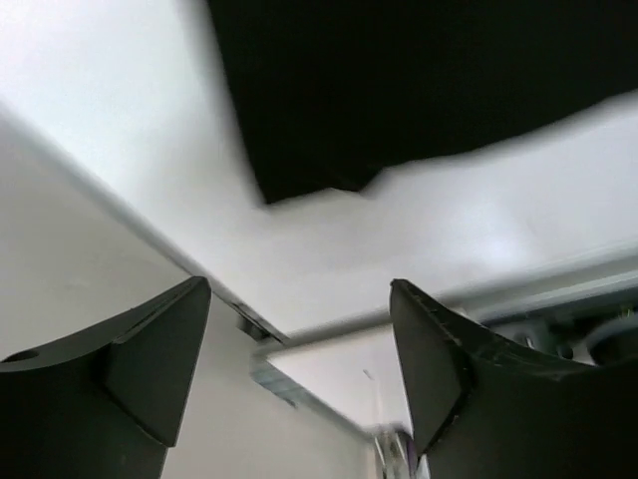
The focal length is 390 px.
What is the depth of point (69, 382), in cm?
6.8
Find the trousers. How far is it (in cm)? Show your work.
Pixel: (419, 80)
Opposite edges: (232, 102), (599, 102)
Apparent size = 599 - 232 = 367 px
True size ~ 16.8 cm
Depth = focal length * true size / apparent size = 390 * 16.8 / 367 = 17.9 cm
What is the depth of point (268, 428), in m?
0.400
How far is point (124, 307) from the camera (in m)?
0.293
